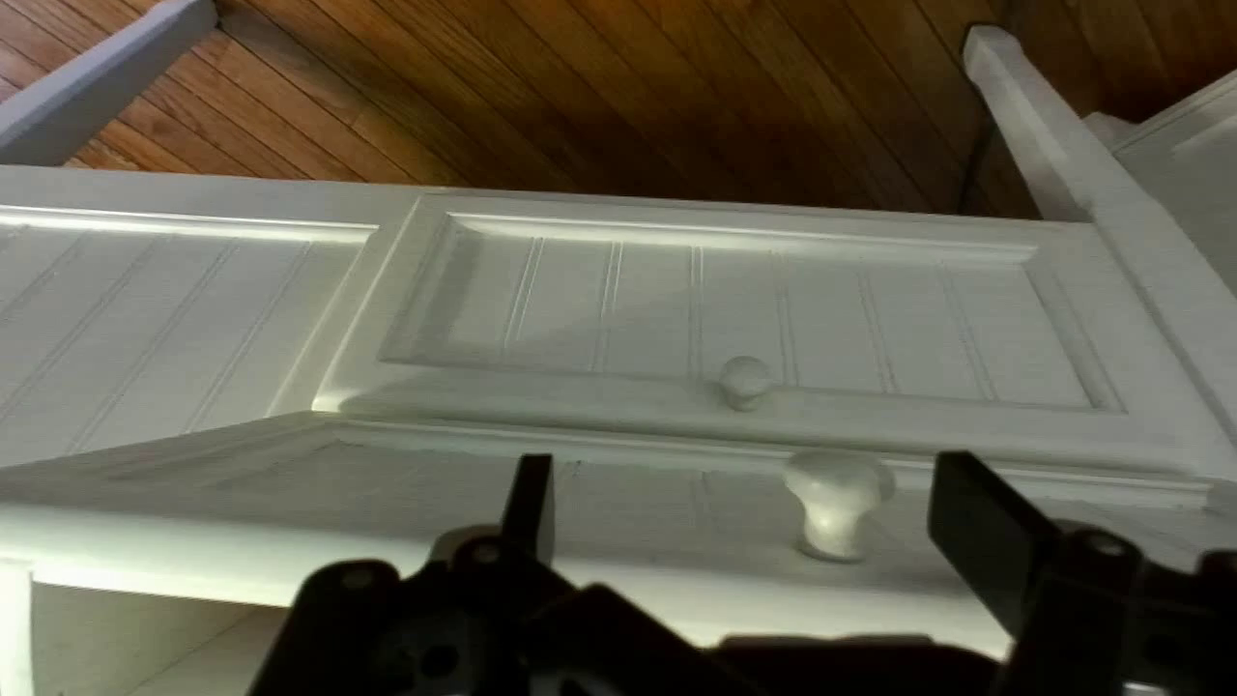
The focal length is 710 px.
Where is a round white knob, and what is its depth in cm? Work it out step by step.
Location: (745, 373)
Edges: (727, 402), (759, 360)
Apparent size = sqrt((759 - 727)^2 + (402 - 360)^2) = 53 px
Real size ≈ 2.7 cm
Distance from the camera = focal length * real size / apparent size = 710 * 2.7 / 53 = 36.2 cm
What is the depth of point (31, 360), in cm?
42.6
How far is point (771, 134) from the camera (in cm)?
93.0
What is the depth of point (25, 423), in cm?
39.3
